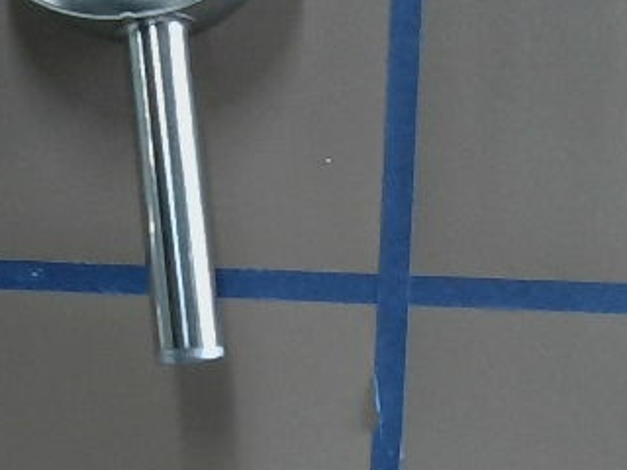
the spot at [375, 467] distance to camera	29.3 centimeters
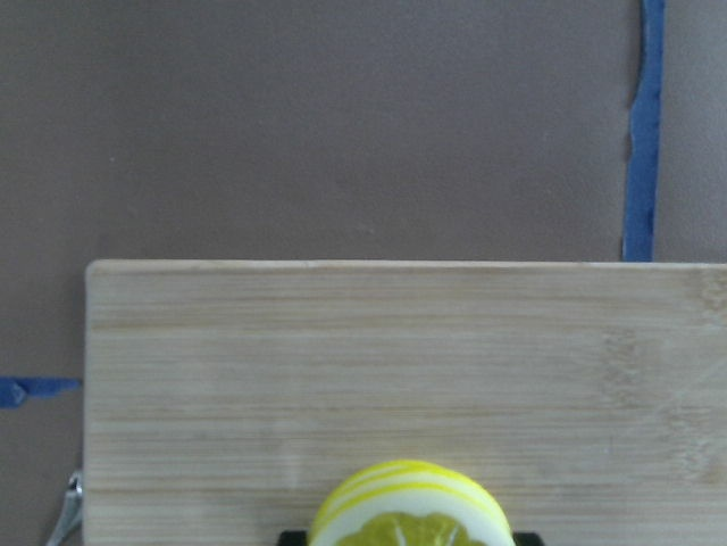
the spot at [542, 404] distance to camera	15.4 centimeters
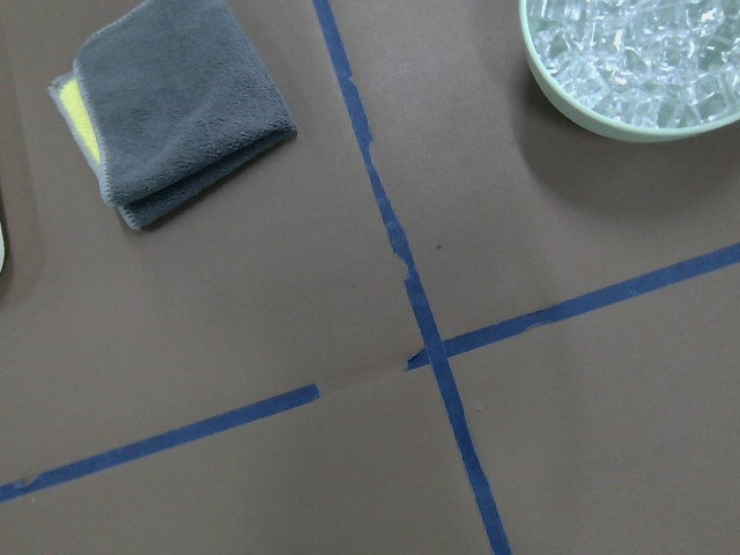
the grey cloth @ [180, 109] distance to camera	33.0 centimeters
